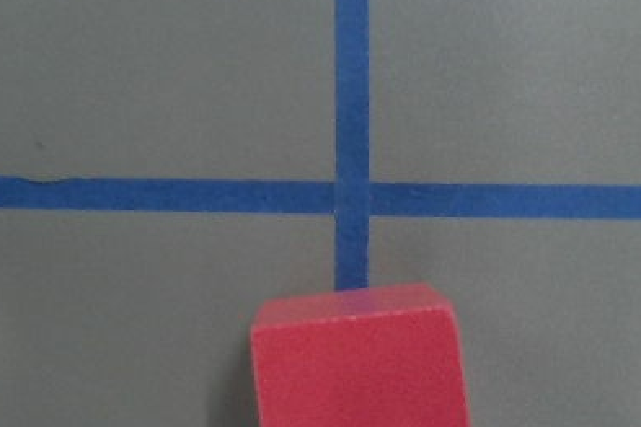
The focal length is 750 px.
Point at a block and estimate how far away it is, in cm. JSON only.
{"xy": [356, 370], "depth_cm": 17.7}
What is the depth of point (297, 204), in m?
0.227
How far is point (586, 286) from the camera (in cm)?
21.9
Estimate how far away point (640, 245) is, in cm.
21.7
